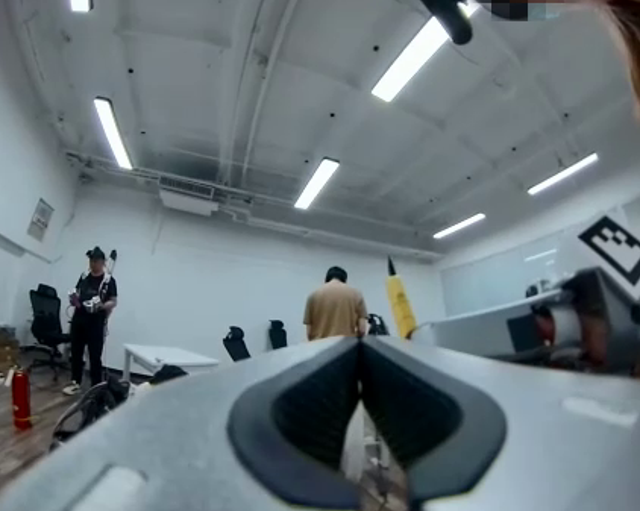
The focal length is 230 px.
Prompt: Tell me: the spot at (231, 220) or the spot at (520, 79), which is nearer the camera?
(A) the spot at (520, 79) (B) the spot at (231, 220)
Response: A

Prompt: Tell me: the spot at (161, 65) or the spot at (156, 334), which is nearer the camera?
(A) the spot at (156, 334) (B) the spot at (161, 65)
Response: B

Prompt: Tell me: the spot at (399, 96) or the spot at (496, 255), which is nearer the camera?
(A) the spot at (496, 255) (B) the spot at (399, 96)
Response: B

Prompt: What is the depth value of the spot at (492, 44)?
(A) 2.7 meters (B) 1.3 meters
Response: B

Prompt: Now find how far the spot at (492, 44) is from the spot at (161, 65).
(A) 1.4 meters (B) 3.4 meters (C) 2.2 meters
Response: B

